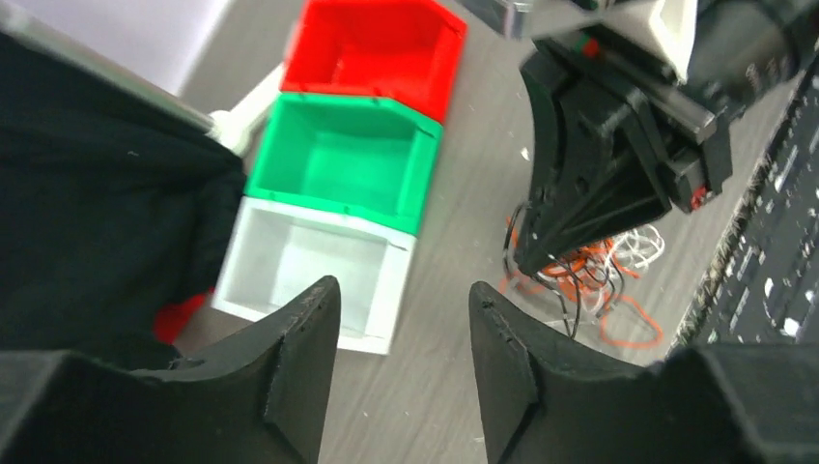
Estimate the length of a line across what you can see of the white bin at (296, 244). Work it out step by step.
Real size ≈ 18.7 cm
Edges: (229, 248), (401, 298)
Size in pixels = √((401 - 229)² + (298 - 248)²) = 179 px
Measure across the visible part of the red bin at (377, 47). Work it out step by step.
Real size ≈ 18.4 cm
Edges: (296, 33), (457, 65)
Size in pixels = √((457 - 296)² + (65 - 33)²) = 164 px
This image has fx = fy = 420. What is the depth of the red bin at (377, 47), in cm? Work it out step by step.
Depth = focal length × real size / size in pixels = 420 × 18.4 / 164 = 47.1 cm
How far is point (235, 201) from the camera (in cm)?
50.3
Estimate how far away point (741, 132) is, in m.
0.374
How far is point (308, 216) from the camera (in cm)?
41.2
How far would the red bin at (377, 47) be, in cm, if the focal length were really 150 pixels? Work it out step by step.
Depth = focal length × real size / size in pixels = 150 × 18.4 / 164 = 16.8 cm
